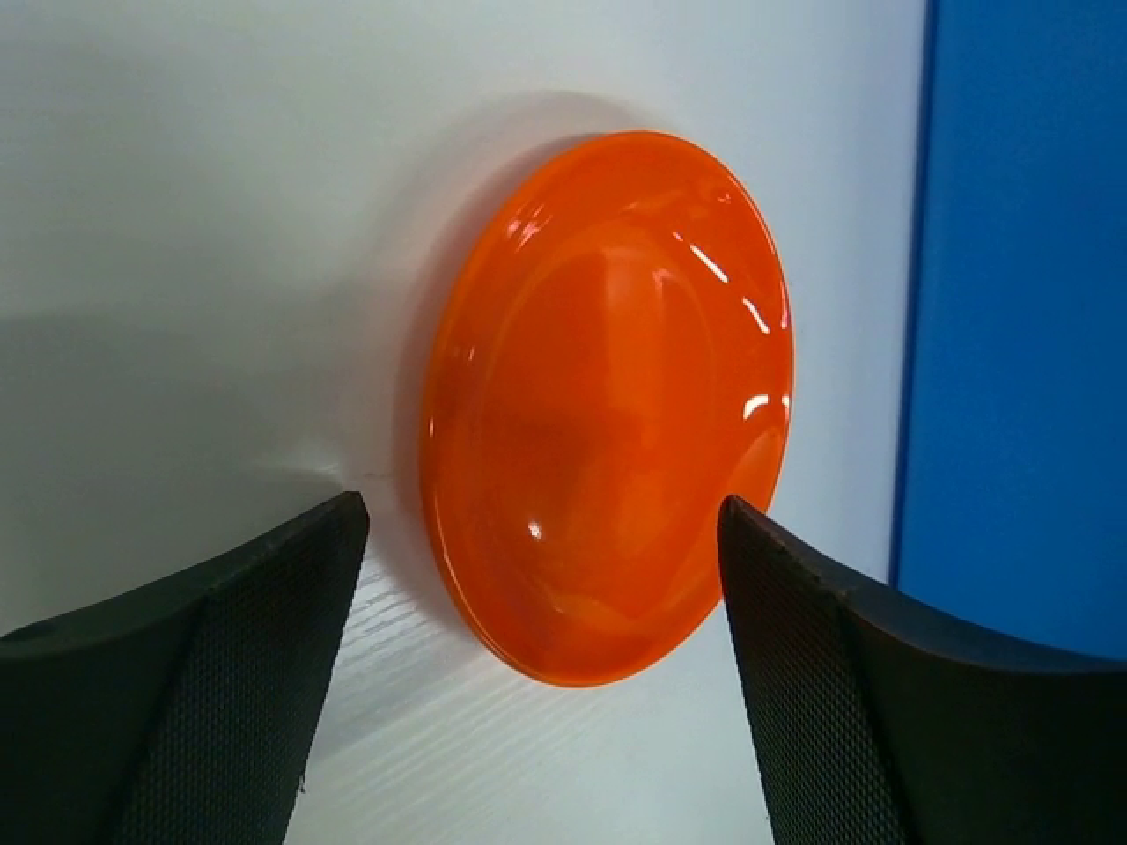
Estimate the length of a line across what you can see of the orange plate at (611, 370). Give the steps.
Actual size ≈ 14.8 cm
Opposite edges: (551, 682), (661, 133)
Apparent size = √((661 − 551)² + (682 − 133)²) = 560 px
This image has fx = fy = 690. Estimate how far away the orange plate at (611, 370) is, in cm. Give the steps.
Distance from the camera = focal length × actual size ÷ apparent size = 690 × 14.8 ÷ 560 = 18.2 cm
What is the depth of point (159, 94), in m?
0.11
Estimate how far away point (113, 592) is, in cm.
11.9
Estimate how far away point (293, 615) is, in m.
0.11
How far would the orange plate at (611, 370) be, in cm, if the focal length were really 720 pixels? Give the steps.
Distance from the camera = focal length × actual size ÷ apparent size = 720 × 14.8 ÷ 560 = 19.0 cm
